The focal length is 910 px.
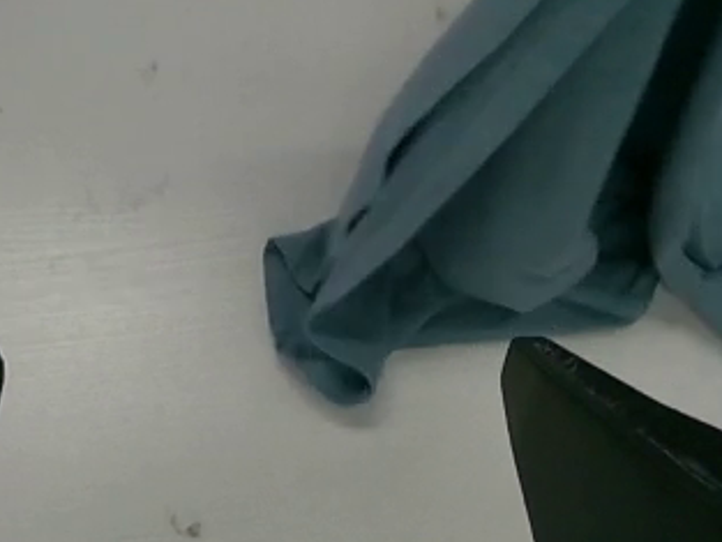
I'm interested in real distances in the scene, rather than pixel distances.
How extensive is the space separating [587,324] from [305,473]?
18.4 cm

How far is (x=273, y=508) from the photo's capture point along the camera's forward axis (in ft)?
1.555

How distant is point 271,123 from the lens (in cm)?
54.1

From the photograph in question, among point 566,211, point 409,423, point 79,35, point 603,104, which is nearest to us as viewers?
point 603,104

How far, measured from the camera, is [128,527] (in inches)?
18.04

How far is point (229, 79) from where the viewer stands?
0.545m

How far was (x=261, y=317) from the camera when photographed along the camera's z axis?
19.85 inches

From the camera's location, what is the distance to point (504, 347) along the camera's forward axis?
1.719ft

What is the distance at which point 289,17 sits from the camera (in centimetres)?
56.6

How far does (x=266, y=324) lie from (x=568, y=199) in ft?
0.605

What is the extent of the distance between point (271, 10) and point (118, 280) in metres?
0.199

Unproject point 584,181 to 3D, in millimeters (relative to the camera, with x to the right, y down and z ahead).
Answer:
(96, -39, 399)

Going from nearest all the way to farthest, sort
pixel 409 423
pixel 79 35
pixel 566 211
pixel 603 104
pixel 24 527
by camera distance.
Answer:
1. pixel 603 104
2. pixel 566 211
3. pixel 24 527
4. pixel 409 423
5. pixel 79 35

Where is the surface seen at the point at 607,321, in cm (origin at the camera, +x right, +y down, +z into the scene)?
(14.2, 2.9, 53.6)

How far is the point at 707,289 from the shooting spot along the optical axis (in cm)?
54.1

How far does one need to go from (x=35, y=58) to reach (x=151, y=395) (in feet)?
0.715

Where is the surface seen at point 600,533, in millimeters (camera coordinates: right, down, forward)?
(28, 31, 110)

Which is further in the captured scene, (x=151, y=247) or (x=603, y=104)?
(x=151, y=247)

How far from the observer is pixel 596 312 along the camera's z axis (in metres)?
0.530

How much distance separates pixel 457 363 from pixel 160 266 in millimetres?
176

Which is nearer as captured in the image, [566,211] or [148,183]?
[566,211]

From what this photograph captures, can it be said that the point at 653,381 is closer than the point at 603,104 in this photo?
No

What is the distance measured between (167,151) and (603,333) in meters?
0.276
